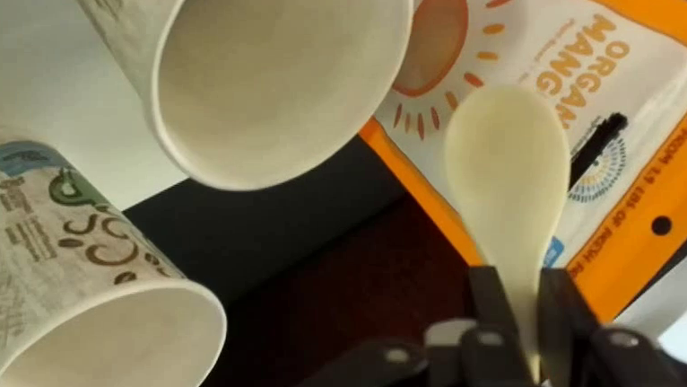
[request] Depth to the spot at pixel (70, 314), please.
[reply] The spot at pixel (70, 314) sits about 20.0 cm away.
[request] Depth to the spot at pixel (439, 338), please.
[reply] The spot at pixel (439, 338) sits about 13.5 cm away.
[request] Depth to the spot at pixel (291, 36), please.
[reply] The spot at pixel (291, 36) sits about 24.4 cm away.
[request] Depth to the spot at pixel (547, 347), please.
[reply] The spot at pixel (547, 347) sits about 15.0 cm away.
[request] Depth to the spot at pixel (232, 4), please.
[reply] The spot at pixel (232, 4) sits about 26.1 cm away.
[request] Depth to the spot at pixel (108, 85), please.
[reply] The spot at pixel (108, 85) sits about 29.8 cm away.
